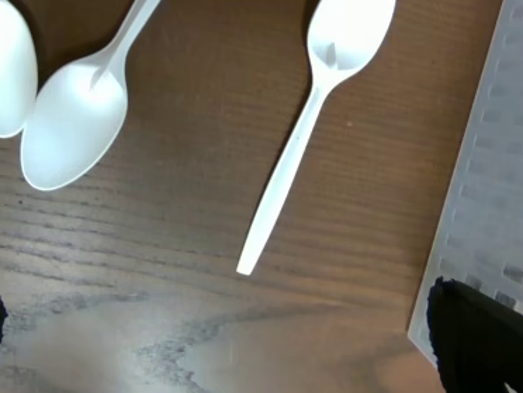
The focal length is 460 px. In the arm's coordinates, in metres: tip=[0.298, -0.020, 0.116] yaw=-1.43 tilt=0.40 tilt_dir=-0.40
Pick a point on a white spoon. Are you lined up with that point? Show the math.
White spoon: at (354, 10)
Where the gripper would land: (151, 181)
Offset right in the image ≈ 0.097 m
Offset up in the image ≈ 0.082 m
Image right, in the arm's axes = (cos(yaw), sin(yaw)) = (cos(-1.43), sin(-1.43)) = (0.140, -0.990)
Image up, in the arm's axes = (-sin(yaw), cos(yaw)) = (0.990, 0.140)
Move = offset right × image right + offset up × image up = 0.097 × (0.140, -0.990) + 0.082 × (0.990, 0.140) = (0.095, -0.085) m
Goal = tip + move = (0.298, -0.020) + (0.095, -0.085) = (0.393, -0.105) m
Distance to move = √(0.095² + (-0.085)²) = 0.127 m
Lined up (within 0.02 m)? 0.127 ≥ 0.02, so no
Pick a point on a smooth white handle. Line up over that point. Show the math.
Smooth white handle: at (293, 155)
Where the gripper would land: (151, 181)
Offset right in the image ≈ 0.071 m
Offset up in the image ≈ 0.011 m
Image right, in the arm's axes = (cos(yaw), sin(yaw)) = (cos(-1.43), sin(-1.43)) = (0.140, -0.990)
Image up, in the arm's axes = (-sin(yaw), cos(yaw)) = (0.990, 0.140)
Move = offset right × image right + offset up × image up = 0.071 × (0.140, -0.990) + 0.011 × (0.990, 0.140) = (0.021, -0.069) m
Goal = tip + move = (0.298, -0.020) + (0.021, -0.069) = (0.319, -0.089) m
Distance to move = √(0.021² + (-0.069)²) = 0.072 m
Already lined up (within 0.02 m)? 0.072 ≥ 0.02, so no
